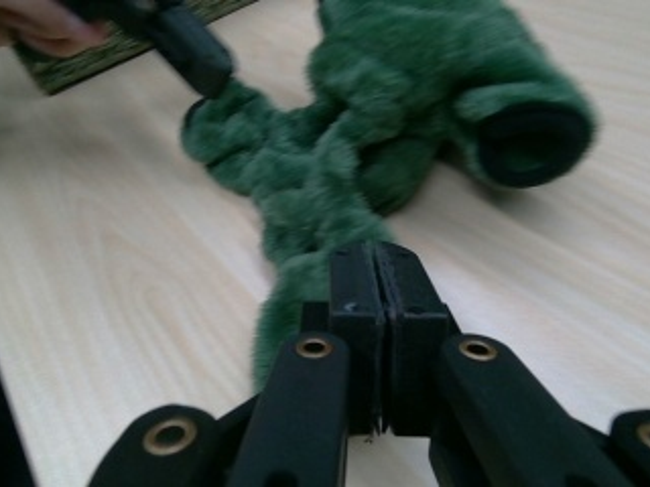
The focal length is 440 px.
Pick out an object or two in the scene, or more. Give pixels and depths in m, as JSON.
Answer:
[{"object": "fuzzy strip", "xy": [301, 274], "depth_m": 0.162}]

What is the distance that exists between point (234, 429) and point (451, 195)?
191 mm

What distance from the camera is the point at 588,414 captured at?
0.154 metres

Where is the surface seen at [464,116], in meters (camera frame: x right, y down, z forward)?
(0.060, -0.055, 0.189)

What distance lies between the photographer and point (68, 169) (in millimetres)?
291

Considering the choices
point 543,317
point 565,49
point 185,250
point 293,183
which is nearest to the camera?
point 543,317

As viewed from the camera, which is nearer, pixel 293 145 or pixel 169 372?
pixel 169 372

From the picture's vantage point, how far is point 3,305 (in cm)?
22.2

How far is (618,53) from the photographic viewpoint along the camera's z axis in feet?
0.948

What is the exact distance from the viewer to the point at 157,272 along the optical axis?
8.72 inches

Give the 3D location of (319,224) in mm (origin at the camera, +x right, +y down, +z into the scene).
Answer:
(-2, -8, 183)

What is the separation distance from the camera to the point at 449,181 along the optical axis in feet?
0.767

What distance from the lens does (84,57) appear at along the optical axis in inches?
14.13

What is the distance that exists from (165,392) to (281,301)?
0.067 m

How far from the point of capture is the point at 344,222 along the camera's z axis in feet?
0.582

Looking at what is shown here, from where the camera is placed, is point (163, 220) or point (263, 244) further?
point (163, 220)

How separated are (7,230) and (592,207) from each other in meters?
0.320

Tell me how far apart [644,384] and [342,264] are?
5.37 inches
